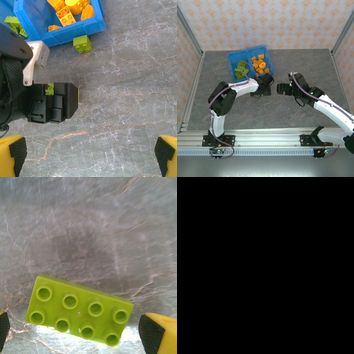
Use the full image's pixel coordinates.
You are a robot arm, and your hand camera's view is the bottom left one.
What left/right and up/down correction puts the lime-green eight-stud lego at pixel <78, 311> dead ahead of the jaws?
It needs 0.2 cm right and 1.1 cm up.

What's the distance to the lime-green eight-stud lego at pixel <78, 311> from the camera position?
Somewhere near 8.5 cm.

